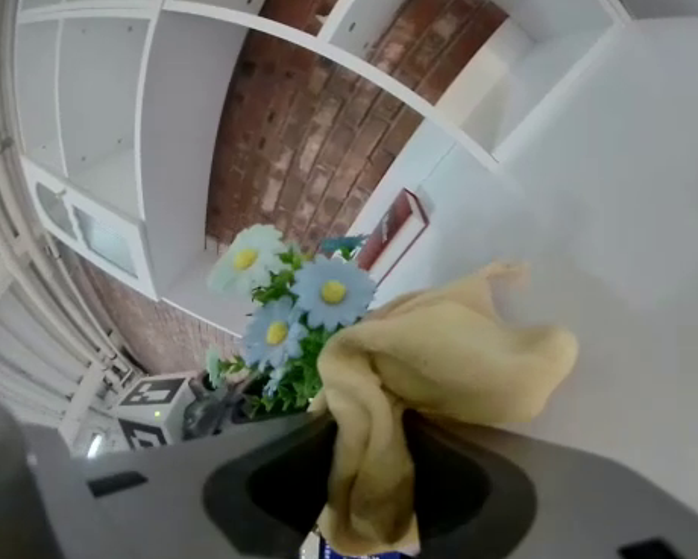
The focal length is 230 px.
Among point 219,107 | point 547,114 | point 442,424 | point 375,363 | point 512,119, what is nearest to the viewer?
point 442,424

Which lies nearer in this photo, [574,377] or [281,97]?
[574,377]

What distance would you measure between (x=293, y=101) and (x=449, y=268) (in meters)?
0.554

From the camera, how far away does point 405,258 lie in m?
0.381

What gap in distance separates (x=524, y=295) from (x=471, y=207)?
6.41 inches

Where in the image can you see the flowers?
(289, 306)

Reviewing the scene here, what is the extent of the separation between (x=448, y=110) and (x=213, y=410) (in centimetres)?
59.5

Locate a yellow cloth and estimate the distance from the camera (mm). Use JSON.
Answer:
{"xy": [440, 363], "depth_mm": 91}

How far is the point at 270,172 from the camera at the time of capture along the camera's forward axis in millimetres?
632

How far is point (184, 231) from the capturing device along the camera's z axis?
606mm

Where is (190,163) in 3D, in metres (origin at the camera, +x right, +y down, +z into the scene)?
(-0.385, -0.284, 0.479)

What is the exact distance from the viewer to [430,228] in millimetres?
351

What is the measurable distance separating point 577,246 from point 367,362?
0.162m

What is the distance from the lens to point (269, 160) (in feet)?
1.995

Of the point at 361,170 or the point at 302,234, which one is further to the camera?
the point at 302,234

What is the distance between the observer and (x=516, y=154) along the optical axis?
21.8cm

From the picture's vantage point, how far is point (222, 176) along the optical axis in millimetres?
661

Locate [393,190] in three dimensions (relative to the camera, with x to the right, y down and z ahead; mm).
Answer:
(103, -211, 522)

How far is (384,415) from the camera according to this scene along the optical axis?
0.292 feet
